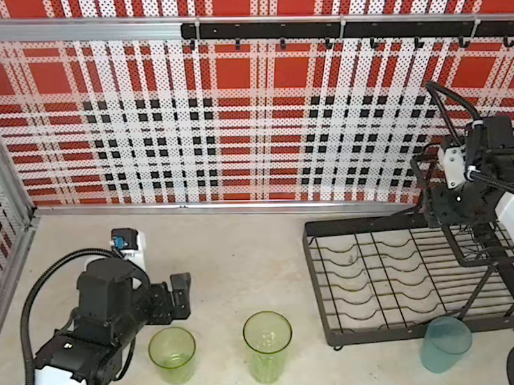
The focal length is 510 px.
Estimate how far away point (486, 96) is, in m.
1.050
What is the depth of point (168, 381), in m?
0.946
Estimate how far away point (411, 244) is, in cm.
113.6
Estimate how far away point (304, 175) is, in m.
1.244
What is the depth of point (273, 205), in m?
1.298
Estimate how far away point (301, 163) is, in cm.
120.7
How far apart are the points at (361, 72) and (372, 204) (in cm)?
37.5
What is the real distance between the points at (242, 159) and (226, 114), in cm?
13.3
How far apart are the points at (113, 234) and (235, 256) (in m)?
0.465
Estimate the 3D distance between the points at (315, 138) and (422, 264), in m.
0.364
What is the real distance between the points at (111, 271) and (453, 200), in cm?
53.2
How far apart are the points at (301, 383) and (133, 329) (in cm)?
40.1
